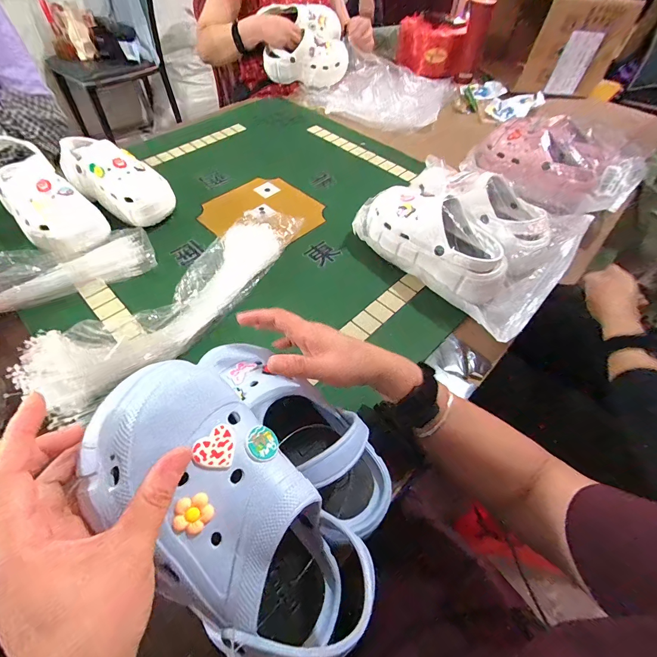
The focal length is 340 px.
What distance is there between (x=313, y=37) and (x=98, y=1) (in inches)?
65.47

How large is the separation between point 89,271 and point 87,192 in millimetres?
212

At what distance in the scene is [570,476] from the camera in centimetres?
33.5

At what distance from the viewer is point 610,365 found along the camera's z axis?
41.9 cm

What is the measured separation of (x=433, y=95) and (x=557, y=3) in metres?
0.356

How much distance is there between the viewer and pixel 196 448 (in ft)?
0.727

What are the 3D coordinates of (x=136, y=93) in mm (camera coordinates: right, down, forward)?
(-1242, -1522, 2109)

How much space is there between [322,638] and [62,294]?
0.583m

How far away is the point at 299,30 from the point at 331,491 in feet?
3.750

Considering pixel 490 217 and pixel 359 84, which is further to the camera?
pixel 359 84

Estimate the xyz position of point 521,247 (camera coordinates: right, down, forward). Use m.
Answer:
(0.300, -0.127, 0.519)

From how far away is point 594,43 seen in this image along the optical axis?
0.911 m

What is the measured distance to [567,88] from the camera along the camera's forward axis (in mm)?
1017

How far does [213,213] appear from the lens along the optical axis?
0.670 metres

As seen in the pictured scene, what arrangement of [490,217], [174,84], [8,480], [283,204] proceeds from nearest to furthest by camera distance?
[8,480] < [490,217] < [283,204] < [174,84]

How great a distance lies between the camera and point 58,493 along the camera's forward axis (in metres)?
0.224

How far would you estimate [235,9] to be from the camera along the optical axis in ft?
3.077

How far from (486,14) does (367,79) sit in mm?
412

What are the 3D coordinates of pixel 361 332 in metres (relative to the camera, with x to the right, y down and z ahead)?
(0.051, 0.006, 0.518)

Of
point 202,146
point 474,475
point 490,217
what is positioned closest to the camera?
point 474,475

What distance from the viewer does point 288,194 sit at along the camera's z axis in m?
0.716

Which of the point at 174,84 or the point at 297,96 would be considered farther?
the point at 174,84

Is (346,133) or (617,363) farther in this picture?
(346,133)
